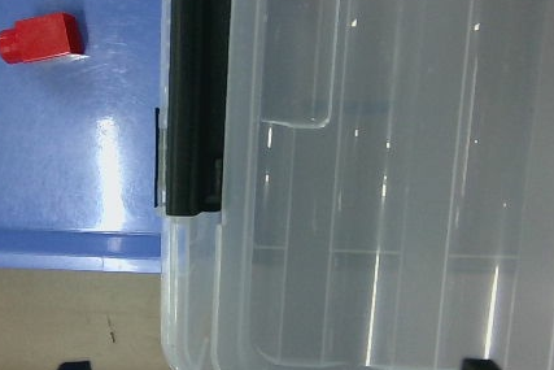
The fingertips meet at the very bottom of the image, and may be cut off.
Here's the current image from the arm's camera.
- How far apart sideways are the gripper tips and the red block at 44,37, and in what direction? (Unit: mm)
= 154 to the left
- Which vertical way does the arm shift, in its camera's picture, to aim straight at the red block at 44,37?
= up
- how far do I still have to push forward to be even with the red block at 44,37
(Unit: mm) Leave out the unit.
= 299
